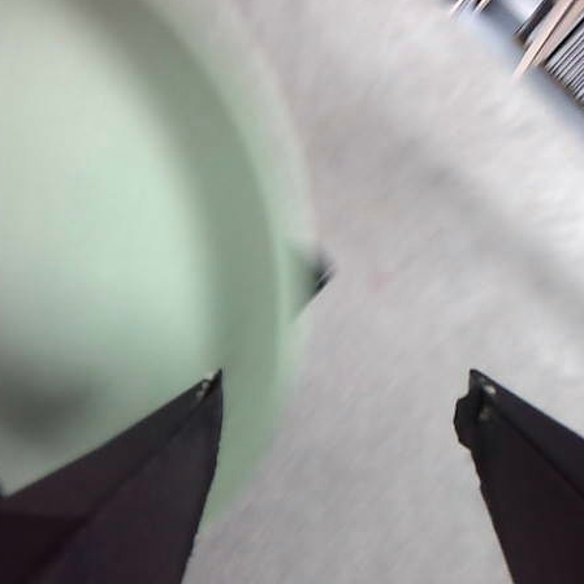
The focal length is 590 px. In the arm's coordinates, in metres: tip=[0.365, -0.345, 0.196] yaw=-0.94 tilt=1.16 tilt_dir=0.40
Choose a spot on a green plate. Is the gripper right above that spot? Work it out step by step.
Green plate: at (90, 220)
Going straight down, the gripper lands: below the image
Offset right in the image ≈ -0.066 m
Offset up in the image ≈ 0.095 m
Image right, in the arm's axes = (cos(yaw), sin(yaw)) = (cos(-0.94), sin(-0.94)) = (0.590, -0.808)
Image up, in the arm's axes = (-sin(yaw), cos(yaw)) = (0.808, 0.590)
Move = offset right × image right + offset up × image up = -0.066 × (0.590, -0.808) + 0.095 × (0.808, 0.590) = (0.038, 0.109) m
New position = tip + move = (0.365, -0.345) + (0.038, 0.109) = (0.403, -0.236) m
Distance to move = √(0.038² + 0.109²) = 0.115 m
Lined up (within 0.02 m)? 0.115 ≥ 0.02, so no
